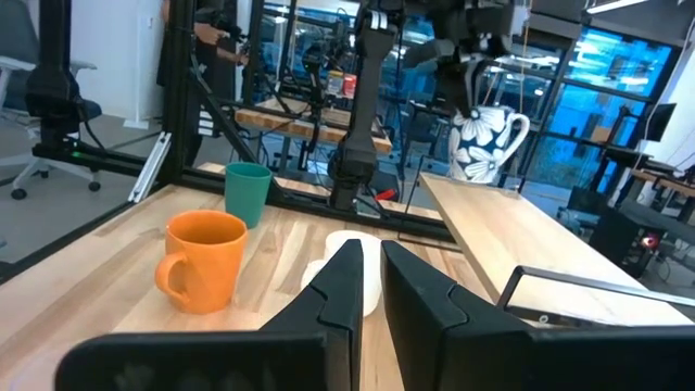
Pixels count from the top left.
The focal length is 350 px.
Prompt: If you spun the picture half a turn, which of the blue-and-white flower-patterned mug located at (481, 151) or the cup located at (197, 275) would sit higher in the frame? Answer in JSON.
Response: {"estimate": "the cup"}

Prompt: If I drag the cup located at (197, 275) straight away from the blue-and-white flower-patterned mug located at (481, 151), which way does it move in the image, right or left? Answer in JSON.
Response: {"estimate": "left"}

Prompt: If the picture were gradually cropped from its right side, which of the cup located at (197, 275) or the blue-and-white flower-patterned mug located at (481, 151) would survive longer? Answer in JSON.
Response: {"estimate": "the cup"}

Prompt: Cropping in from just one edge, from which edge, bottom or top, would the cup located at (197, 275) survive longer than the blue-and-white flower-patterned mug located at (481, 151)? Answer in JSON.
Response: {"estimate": "top"}

